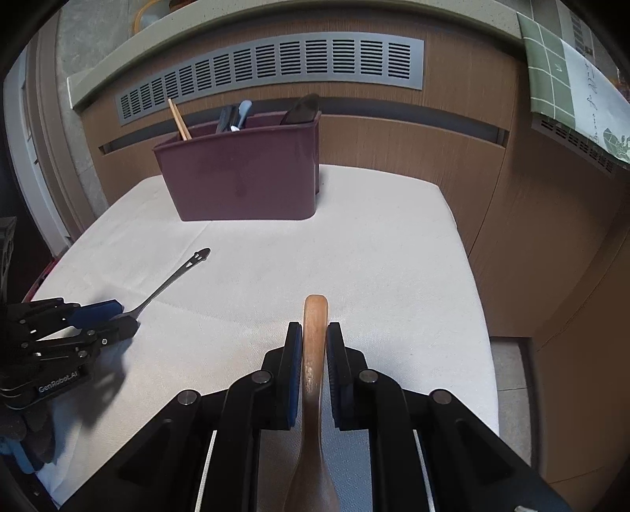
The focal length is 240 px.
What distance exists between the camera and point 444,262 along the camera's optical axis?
0.683 ft

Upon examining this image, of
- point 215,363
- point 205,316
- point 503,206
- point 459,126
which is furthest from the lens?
point 503,206

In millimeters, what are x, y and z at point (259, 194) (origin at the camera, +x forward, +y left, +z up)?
(241, 57, 76)

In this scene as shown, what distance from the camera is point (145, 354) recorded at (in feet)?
0.489

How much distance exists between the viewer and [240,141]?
198mm

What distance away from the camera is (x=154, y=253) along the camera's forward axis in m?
0.235

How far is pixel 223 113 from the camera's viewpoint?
238 millimetres

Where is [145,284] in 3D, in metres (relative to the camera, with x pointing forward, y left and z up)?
(0.201, 0.169, -0.017)

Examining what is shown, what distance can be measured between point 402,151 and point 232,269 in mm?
289

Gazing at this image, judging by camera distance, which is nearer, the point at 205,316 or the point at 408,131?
the point at 205,316

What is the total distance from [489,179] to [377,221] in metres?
0.235

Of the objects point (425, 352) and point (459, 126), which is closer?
point (425, 352)

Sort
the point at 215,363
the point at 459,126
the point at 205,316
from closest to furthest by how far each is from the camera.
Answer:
the point at 215,363 < the point at 205,316 < the point at 459,126

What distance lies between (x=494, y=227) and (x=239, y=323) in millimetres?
435

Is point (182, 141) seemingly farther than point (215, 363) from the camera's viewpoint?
Yes

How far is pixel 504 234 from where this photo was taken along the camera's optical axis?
347 mm

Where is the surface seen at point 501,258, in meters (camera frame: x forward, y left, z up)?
(0.383, -0.382, 0.018)

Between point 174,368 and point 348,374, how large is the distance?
13.3 centimetres

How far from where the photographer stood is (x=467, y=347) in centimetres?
14.5

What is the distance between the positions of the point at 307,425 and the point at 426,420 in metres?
0.061

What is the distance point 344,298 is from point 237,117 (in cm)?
24.0

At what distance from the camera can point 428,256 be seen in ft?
0.701

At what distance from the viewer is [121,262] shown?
0.749 ft
